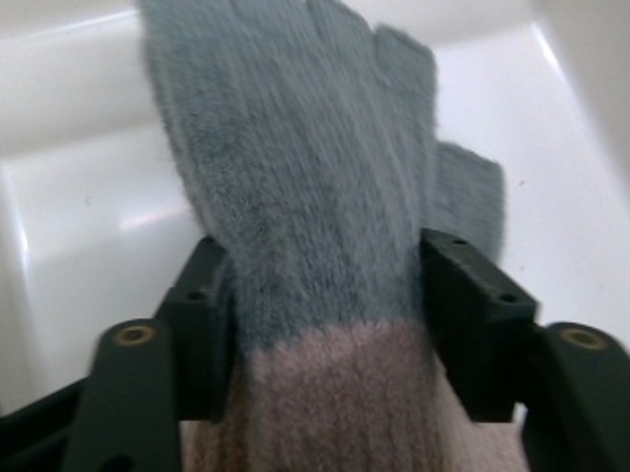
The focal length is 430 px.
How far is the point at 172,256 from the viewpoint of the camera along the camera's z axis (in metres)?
0.138

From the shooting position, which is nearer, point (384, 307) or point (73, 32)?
point (384, 307)

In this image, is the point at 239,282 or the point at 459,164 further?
the point at 459,164

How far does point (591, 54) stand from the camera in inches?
6.57

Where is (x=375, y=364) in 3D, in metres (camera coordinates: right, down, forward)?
(0.011, 0.025, 0.083)

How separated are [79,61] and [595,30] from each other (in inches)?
7.50

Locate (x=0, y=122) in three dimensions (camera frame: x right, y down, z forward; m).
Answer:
(-0.108, -0.039, 0.140)

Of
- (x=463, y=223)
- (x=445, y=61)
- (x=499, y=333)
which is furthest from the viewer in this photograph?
(x=445, y=61)

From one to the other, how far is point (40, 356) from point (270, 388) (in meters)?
0.091

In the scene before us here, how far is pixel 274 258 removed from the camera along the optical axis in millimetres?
86

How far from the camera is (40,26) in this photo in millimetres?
146

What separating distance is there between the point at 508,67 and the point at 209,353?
15.7 centimetres

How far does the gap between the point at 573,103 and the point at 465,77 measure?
43 mm

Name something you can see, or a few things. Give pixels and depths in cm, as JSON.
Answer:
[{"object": "pinkish cuff", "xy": [335, 402], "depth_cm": 8.1}]

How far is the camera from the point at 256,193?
0.294ft

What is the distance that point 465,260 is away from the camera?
8.4 cm

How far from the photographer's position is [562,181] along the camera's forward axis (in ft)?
0.521

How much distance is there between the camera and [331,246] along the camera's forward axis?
8.8 centimetres
